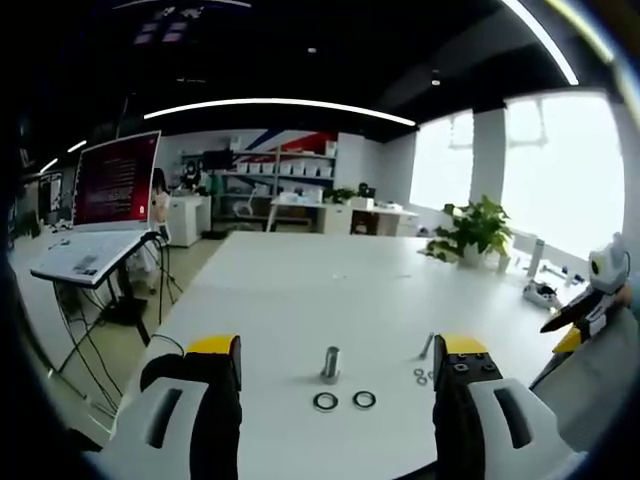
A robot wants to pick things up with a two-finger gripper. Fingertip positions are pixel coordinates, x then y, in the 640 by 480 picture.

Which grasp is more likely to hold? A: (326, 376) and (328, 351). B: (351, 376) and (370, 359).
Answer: A

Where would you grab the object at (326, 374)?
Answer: [[318, 359], [345, 367]]

